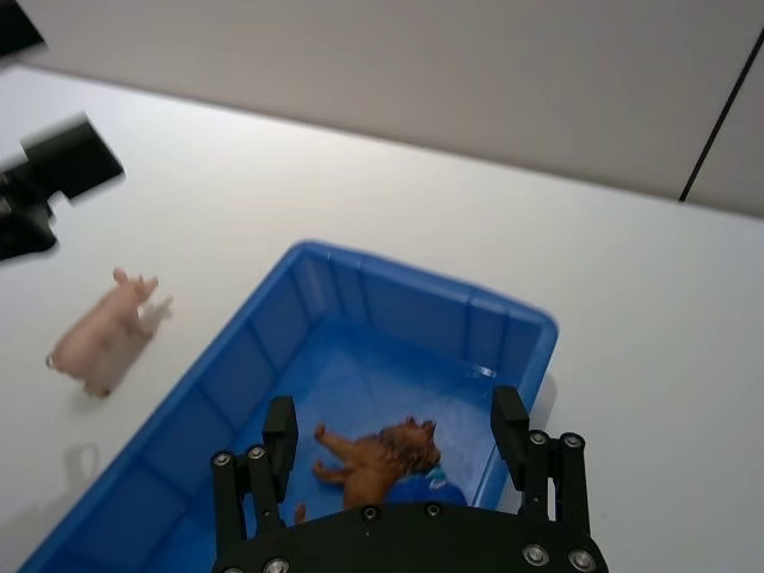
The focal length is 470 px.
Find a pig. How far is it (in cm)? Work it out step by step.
Location: (80, 352)
Edge pixels: (75, 378), (150, 279)
Span in the image = √((150 - 75)² + (378 - 279)²) = 124 px
Physical span ≈ 8.7 cm
Distance from the camera = focal length × physical span / span in the image = 470 × 8.7 / 124 = 33.0 cm
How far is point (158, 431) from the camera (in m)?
0.249
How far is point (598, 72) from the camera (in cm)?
38.0
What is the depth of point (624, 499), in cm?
26.8
